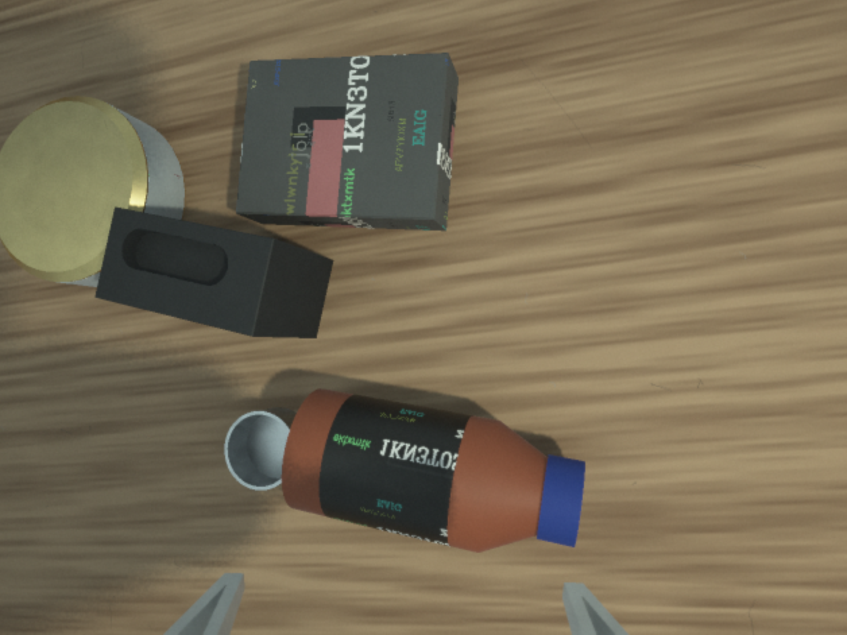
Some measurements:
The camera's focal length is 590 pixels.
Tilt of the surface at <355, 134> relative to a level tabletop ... 0 degrees
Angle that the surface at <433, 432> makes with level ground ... 50 degrees
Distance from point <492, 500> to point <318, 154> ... 6.0 in
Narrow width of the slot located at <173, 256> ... 0.6 in
